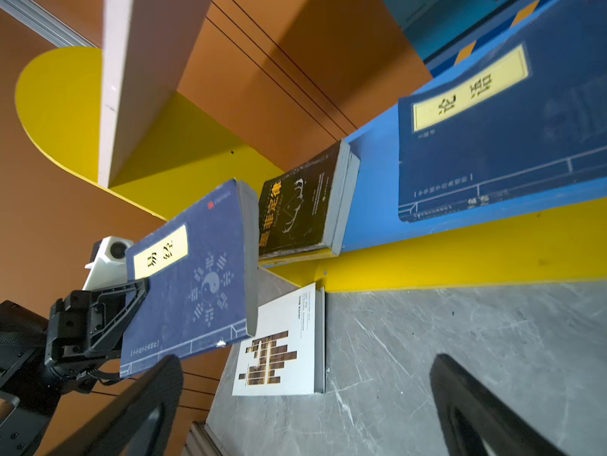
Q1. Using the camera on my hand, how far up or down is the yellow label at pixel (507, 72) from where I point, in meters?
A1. 0.095 m up.

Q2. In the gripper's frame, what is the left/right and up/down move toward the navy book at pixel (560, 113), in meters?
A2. 0.168 m to the right, then 0.071 m up.

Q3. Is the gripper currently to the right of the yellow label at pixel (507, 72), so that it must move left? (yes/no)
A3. No.

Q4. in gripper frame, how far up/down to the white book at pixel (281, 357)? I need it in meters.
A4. 0.353 m down.

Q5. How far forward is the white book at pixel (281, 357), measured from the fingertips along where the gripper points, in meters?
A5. 0.268 m.

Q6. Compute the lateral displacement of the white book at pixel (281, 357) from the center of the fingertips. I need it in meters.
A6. 0.041 m to the left.

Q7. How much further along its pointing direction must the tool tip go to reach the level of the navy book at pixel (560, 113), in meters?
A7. 0.114 m.

